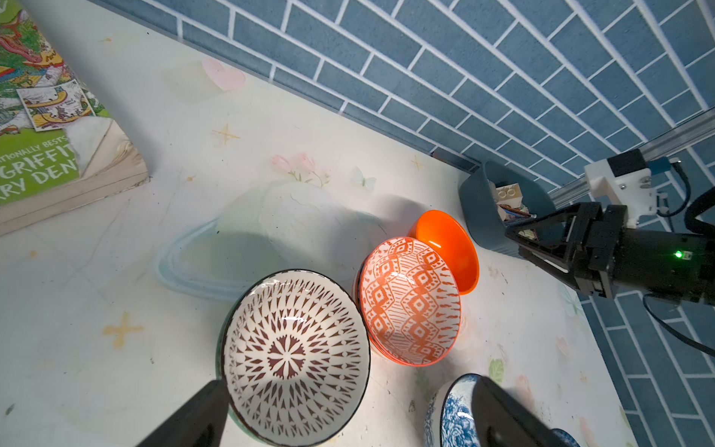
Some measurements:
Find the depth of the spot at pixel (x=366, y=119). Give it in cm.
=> Roughly 47.6 cm
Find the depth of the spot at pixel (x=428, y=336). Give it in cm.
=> Roughly 26.6 cm
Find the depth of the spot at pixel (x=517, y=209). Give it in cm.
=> Roughly 54.9 cm
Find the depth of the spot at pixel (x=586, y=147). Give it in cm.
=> Roughly 58.5 cm
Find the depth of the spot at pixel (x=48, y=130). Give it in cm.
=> Roughly 19.0 cm
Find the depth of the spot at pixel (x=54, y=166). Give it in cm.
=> Roughly 18.2 cm
